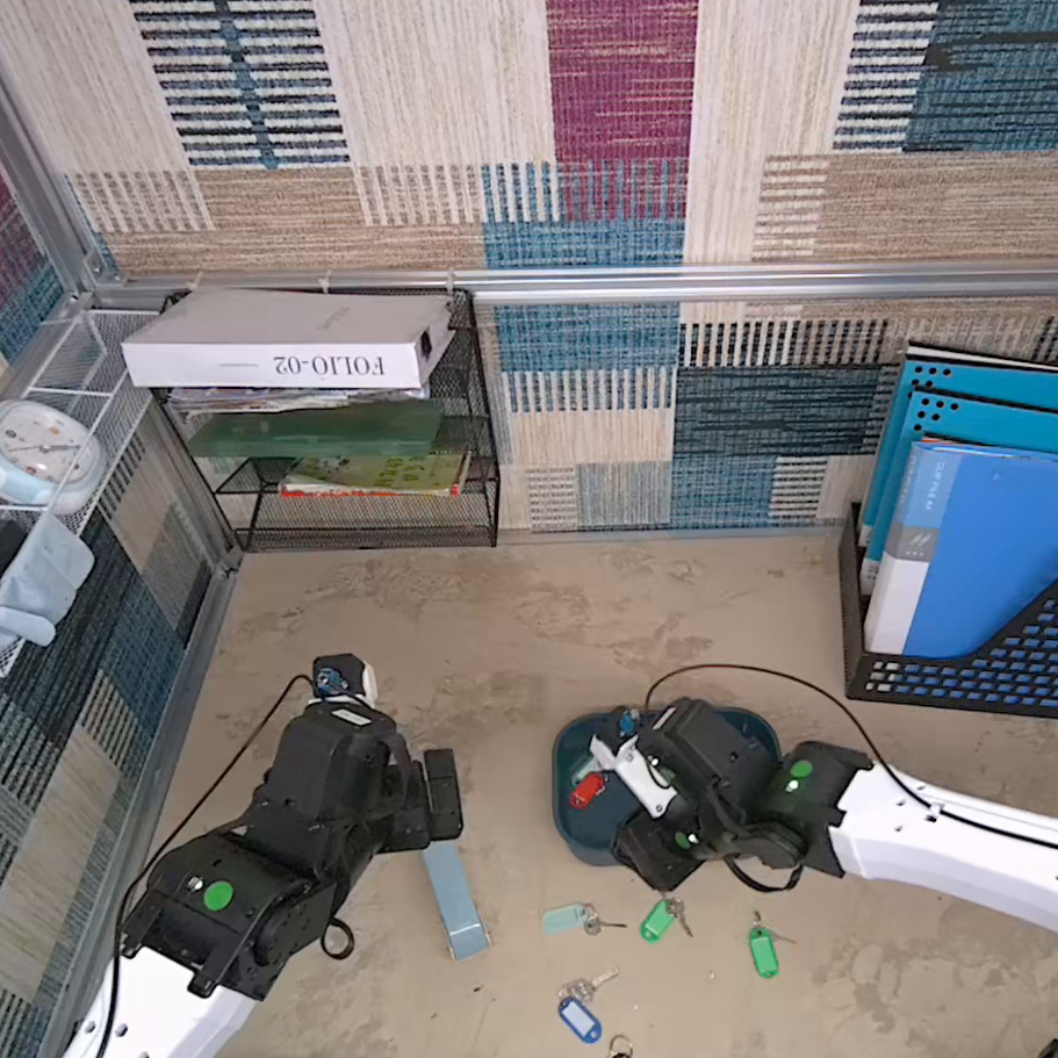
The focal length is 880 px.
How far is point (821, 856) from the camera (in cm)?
57.7
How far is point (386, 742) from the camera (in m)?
0.537
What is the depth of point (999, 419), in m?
0.940
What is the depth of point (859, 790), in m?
0.579
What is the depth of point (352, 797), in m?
0.530
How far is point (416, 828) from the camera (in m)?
0.642
